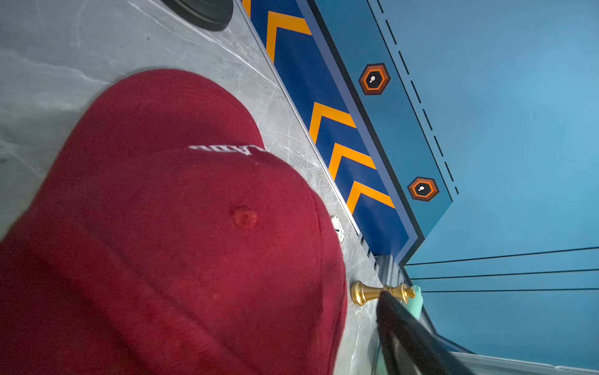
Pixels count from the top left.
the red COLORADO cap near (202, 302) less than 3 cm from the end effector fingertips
No.
